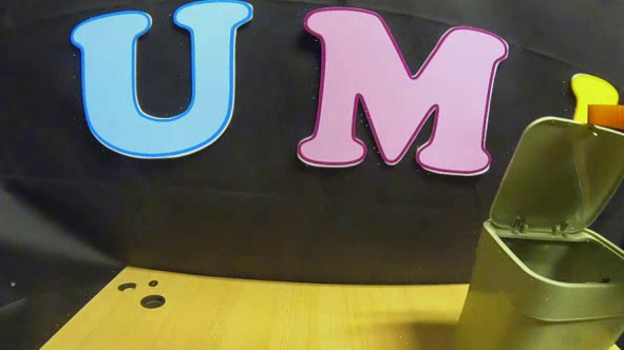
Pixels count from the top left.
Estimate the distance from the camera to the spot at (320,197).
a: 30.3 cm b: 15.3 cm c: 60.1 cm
c

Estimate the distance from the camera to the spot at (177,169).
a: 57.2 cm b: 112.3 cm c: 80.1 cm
a

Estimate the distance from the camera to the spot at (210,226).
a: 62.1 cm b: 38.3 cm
a

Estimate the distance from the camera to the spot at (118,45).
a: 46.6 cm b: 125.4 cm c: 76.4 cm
a

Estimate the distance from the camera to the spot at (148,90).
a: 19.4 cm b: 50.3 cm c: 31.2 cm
b

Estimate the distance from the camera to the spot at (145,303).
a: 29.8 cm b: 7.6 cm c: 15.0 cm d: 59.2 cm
d

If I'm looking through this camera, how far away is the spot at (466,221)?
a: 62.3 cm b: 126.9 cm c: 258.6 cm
a

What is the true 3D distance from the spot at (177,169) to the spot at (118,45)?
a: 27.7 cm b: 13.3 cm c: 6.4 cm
a

